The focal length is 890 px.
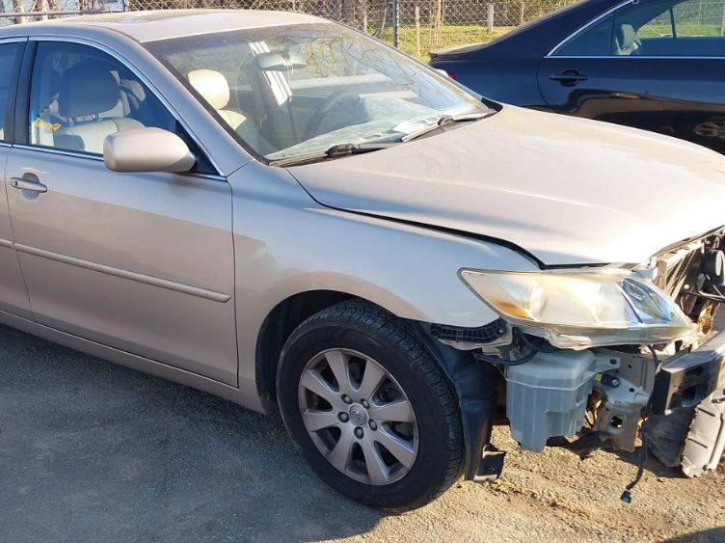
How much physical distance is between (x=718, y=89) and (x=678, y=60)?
0.35 meters

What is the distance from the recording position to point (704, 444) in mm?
3244

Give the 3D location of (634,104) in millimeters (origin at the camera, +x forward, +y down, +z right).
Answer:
(6084, -1108, 1810)

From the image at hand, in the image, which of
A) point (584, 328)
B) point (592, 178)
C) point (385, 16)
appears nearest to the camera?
point (584, 328)

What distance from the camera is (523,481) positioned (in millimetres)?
3463

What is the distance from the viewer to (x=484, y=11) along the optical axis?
15.3 m

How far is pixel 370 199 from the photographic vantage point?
10.1ft

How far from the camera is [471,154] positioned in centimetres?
348

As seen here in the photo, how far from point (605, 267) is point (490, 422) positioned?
63 cm

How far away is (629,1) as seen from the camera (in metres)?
6.19

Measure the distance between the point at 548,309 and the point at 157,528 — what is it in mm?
1637

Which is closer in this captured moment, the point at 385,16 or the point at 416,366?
the point at 416,366

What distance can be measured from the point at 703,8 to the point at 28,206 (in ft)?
14.7

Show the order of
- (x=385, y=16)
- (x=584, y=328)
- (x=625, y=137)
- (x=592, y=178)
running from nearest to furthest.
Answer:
(x=584, y=328) < (x=592, y=178) < (x=625, y=137) < (x=385, y=16)

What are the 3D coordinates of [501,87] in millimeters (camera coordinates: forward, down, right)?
(6442, -1305, 985)

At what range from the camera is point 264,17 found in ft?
14.1

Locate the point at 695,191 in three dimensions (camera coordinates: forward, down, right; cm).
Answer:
(327, -28, 119)

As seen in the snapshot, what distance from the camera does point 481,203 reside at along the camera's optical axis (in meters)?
2.98

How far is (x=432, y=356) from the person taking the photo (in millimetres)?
2910

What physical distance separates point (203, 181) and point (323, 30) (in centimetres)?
138

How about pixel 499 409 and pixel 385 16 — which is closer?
pixel 499 409

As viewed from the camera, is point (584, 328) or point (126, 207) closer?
point (584, 328)

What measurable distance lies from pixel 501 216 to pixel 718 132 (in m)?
3.57
